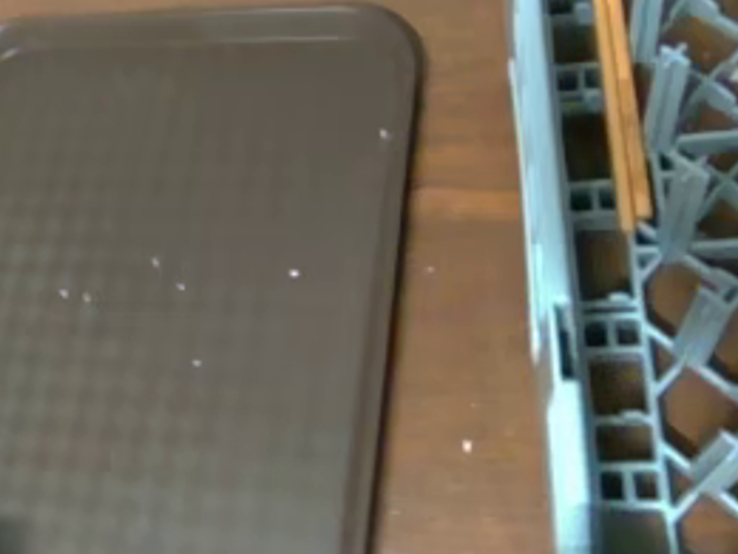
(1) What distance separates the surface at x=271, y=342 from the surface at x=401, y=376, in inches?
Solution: Best guess: 2.7 inches.
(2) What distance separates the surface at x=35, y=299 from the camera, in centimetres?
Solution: The surface at x=35, y=299 sits about 49.9 centimetres away.
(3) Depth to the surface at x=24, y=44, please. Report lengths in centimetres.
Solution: The camera is 56.4 centimetres from the surface at x=24, y=44.
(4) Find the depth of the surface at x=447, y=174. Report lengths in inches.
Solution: The camera is 19.2 inches from the surface at x=447, y=174.
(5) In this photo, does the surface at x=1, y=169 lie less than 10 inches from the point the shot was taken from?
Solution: nope
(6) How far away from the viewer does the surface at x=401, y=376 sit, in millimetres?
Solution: 451 millimetres, roughly.
